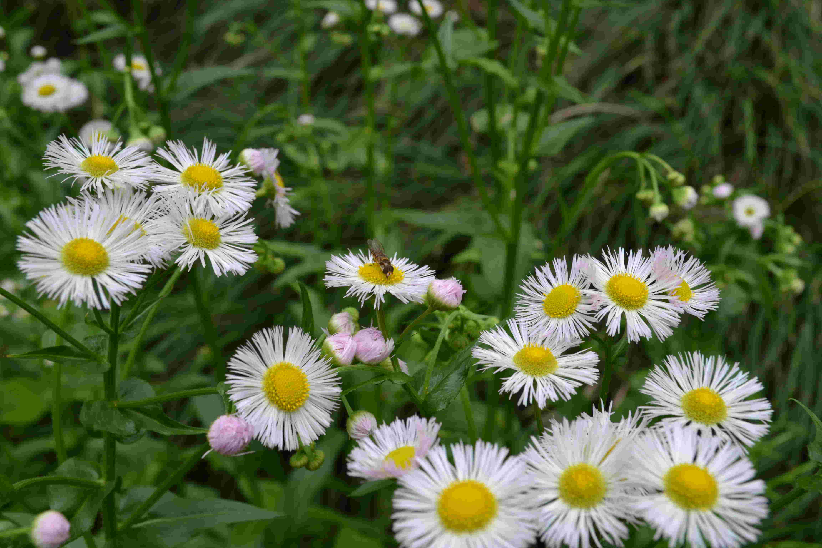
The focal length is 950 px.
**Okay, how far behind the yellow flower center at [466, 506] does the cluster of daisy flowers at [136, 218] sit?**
Around 2.8 centimetres.

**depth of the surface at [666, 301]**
Around 19.6 centimetres.

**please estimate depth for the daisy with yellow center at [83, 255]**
Around 17.3 centimetres.

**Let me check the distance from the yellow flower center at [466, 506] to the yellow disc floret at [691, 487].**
Around 3.7 centimetres.

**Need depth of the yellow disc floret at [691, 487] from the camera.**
Around 15.5 centimetres.

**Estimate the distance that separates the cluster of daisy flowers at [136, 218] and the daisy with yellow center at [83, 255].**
Around 1.5 centimetres.

